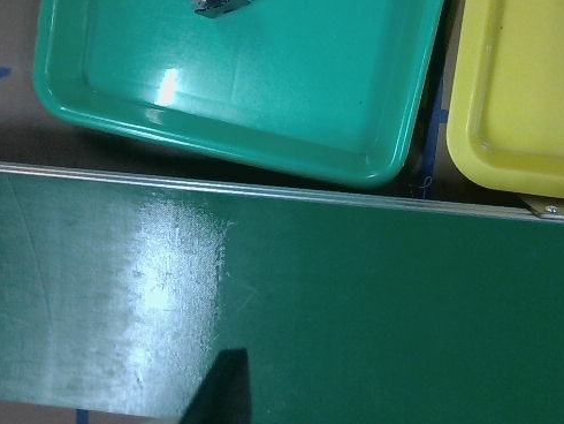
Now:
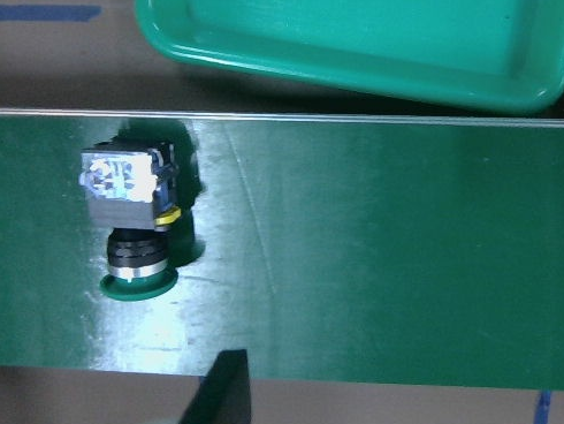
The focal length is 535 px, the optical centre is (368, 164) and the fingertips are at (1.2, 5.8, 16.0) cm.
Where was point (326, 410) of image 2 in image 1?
out of view
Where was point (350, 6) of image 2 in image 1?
[225, 84]
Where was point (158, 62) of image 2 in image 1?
[56, 120]
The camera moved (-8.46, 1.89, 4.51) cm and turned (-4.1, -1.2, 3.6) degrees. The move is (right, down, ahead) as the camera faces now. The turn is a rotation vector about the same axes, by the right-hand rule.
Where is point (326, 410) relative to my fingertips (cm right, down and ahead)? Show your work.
Same point in image 1: out of view, so can't triangulate
Depth ≈ 38.7 cm
Right of the camera = (x − centre x) × depth ÷ focal length = (326 − 368) × 38.7 ÷ 535 = -3.0 cm
Down from the camera = (y − centre y) × depth ÷ focal length = (410 − 164) × 38.7 ÷ 535 = 17.8 cm
From the fingertips = (right, down, depth) − fingertips = (-3.0, 17.8, 38.7) − (1.2, 5.8, 16.0) = (-4.2, 12.0, 22.7) cm
If I closed now, would that point be between the fingertips? no
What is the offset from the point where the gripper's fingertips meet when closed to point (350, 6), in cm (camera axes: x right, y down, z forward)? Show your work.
Same point in image 1: (225, 84)
Lens distortion: small
Without the rotation = (225, 84) rotated by (4.1, 1.2, -3.6) degrees = (229, 54)
Disparity in x = 229 − 350 = -121 px
Pixels from centre = 229 − 368 = -139 px
Depth = (focal length × move right − pixels from centre × move ahead) ÷ disparity = (535 × (-8.46) − (-139) × 4.51) ÷ (-121) = (-4526.1 − (-626.89)) ÷ (-121) = -3899.21 ÷ (-121) = 32.2 cm
Right of the camera = (x − centre x) × depth ÷ focal length = (350 − 368) × 32.2 ÷ 535 = -1.1 cm
Down from the camera = (y − centre y) × depth ÷ focal length = (6 − 164) × 32.2 ÷ 535 = -9.5 cm
From the fingertips = (right, down, depth) − fingertips = (-1.1, -9.5, 32.2) − (1.2, 5.8, 16.0) = (-2.3, -15.3, 16.2) cm
If I closed now, would that point be between the fingertips? no
